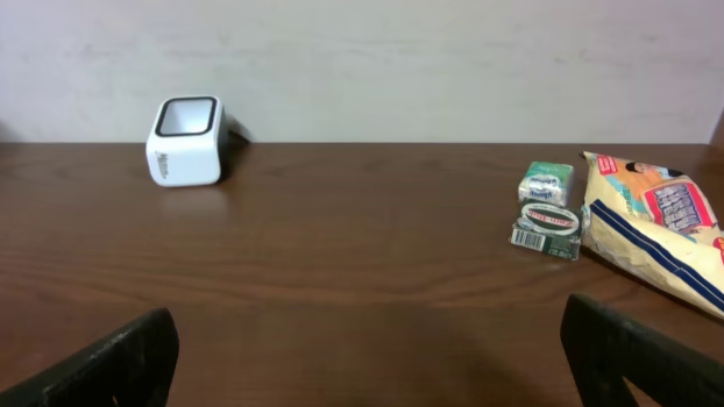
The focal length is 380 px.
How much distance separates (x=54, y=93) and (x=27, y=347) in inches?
18.08

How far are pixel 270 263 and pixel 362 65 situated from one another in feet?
1.06

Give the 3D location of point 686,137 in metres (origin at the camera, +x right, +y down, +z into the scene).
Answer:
(0.515, -0.104, 0.594)

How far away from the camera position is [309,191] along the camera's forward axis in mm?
483

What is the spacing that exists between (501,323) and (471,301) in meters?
0.03

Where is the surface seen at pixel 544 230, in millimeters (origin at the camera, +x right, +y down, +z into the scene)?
(181, 27, 375)

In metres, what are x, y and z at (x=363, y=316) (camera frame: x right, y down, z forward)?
(0.001, 0.093, 0.312)

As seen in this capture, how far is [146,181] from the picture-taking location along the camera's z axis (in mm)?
504

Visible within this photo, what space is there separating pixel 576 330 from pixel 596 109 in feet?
1.97

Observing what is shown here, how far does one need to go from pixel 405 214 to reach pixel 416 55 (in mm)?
245

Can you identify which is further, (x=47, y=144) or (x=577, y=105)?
(x=47, y=144)

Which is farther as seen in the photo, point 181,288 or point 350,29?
point 350,29

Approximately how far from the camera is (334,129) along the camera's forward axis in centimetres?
59.6

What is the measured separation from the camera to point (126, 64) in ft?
1.80

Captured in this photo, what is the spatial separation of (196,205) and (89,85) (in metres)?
0.30

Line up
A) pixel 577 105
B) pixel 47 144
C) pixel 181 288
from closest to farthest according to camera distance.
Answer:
pixel 181 288
pixel 577 105
pixel 47 144

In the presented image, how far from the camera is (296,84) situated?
22.01 inches

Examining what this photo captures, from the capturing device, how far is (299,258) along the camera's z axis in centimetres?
37.3

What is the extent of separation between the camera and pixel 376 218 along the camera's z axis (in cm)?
43.2

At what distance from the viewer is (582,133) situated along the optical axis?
593 millimetres

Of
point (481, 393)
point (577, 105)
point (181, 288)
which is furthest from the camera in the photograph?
point (577, 105)

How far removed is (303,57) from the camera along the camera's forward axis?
0.54 meters

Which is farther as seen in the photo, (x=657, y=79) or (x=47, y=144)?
(x=47, y=144)
